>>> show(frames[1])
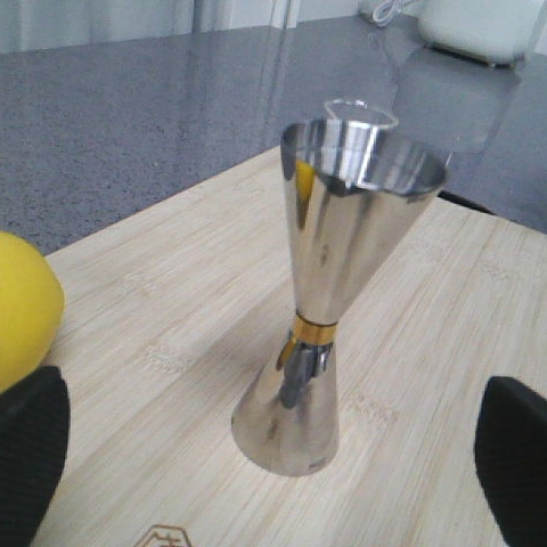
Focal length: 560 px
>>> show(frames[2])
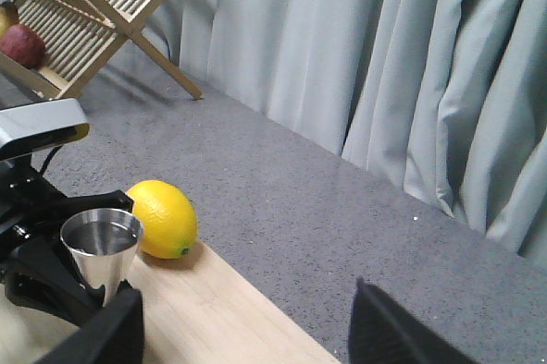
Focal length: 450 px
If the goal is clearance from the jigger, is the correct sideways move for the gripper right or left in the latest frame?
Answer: right
